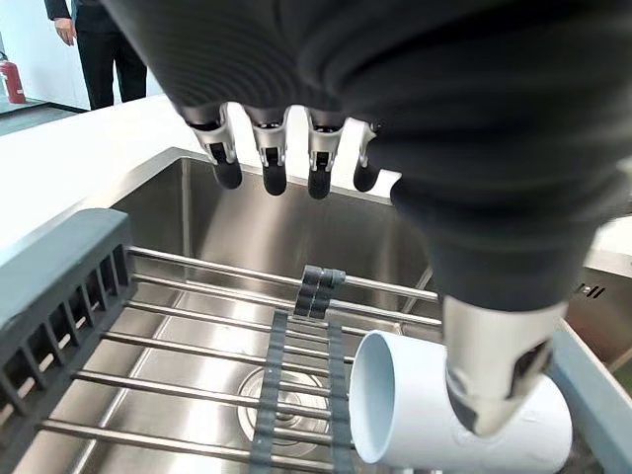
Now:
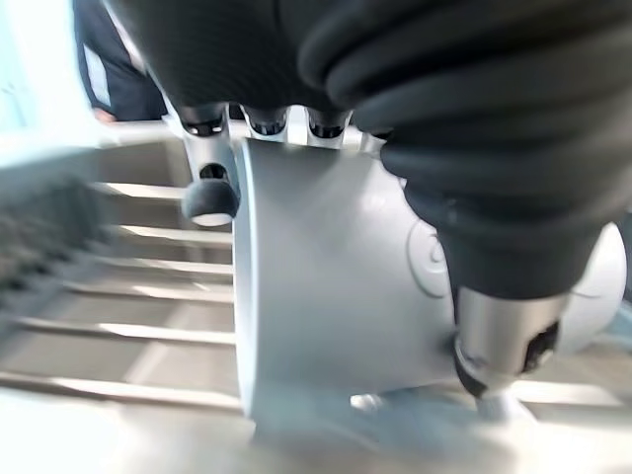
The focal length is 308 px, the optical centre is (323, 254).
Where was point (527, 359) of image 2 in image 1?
on the gripper
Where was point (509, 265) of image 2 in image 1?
on the gripper
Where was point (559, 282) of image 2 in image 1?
on the gripper
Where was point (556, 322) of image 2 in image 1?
on the gripper
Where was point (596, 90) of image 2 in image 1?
on the gripper
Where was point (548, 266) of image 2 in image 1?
on the gripper
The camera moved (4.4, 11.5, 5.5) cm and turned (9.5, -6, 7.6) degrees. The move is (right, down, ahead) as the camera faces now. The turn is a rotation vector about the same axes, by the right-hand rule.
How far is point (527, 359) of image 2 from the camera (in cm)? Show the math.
Same point in image 1: it moves with the camera, so can't triangulate
Depth ≈ 7.9 cm
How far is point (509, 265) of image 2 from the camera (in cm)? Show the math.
Same point in image 1: it moves with the camera, so can't triangulate
Depth ≈ 5.7 cm
